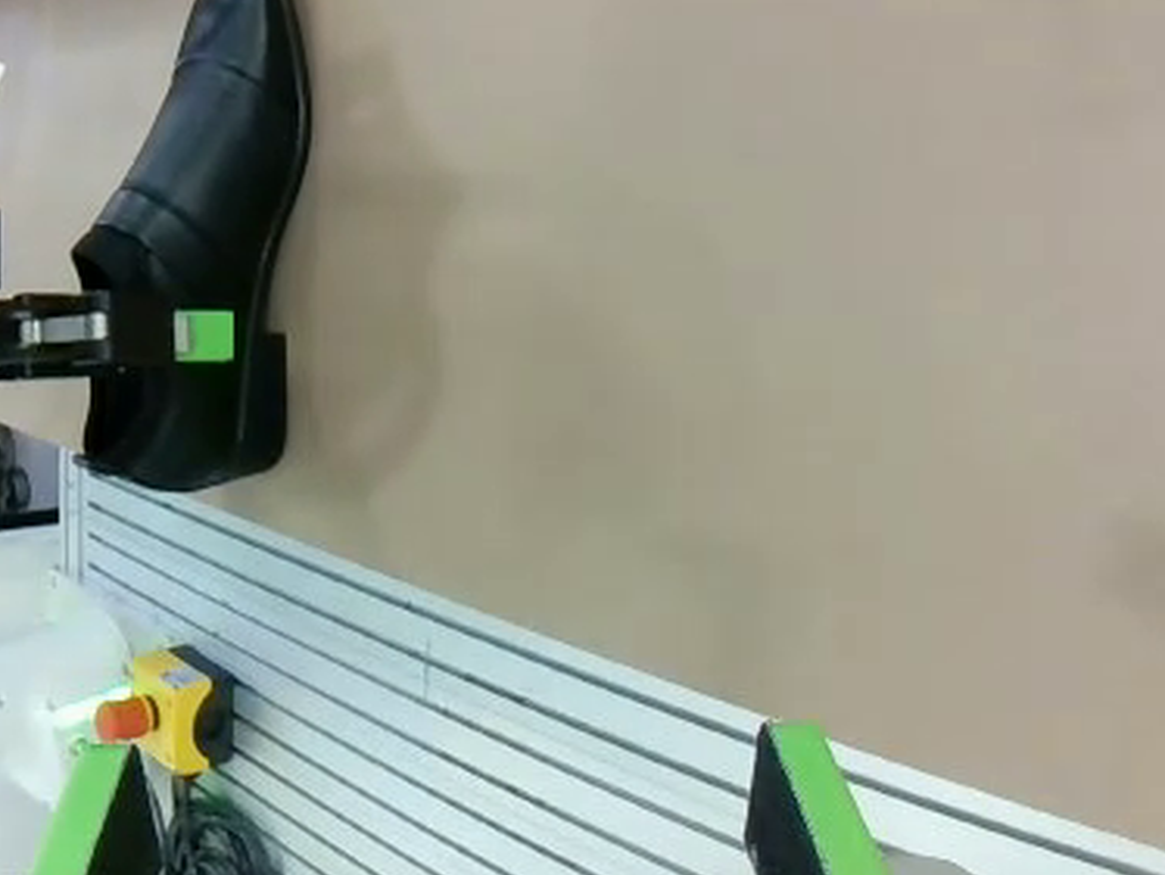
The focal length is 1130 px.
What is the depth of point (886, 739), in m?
0.35
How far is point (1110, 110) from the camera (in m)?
0.28
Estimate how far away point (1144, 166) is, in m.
0.27
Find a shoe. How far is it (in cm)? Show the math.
Location: (194, 225)
Endpoints: (107, 206), (284, 220)
Apparent size = √((284 − 107)² + (220 − 206)²) = 178 px
Physical size ≈ 8.5 cm
Distance = focal length × physical size / apparent size = 1130 × 8.5 / 178 = 54.0 cm
